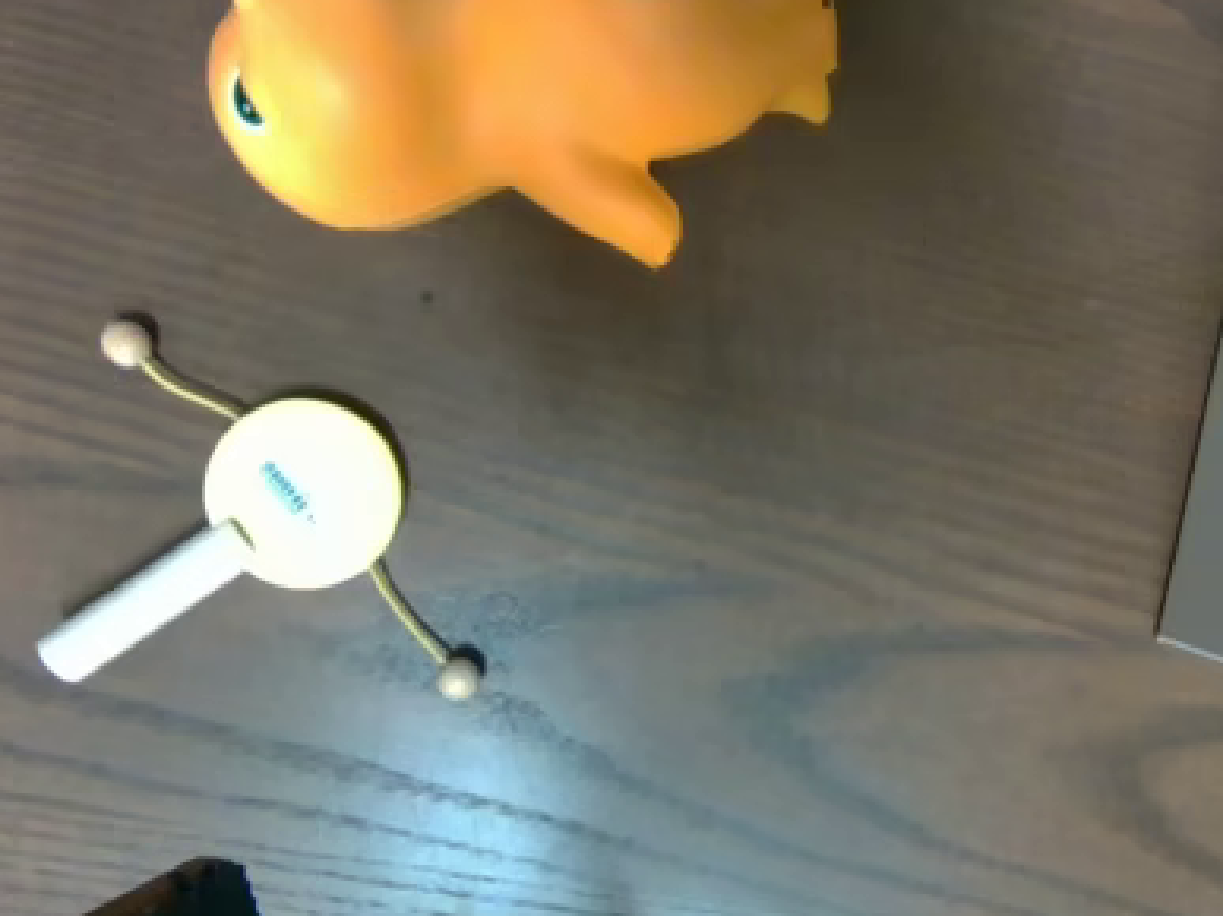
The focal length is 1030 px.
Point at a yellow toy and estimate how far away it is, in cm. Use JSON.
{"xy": [415, 96], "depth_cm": 21.5}
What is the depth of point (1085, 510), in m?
0.306
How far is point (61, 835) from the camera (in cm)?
28.0
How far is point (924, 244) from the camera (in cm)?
29.2
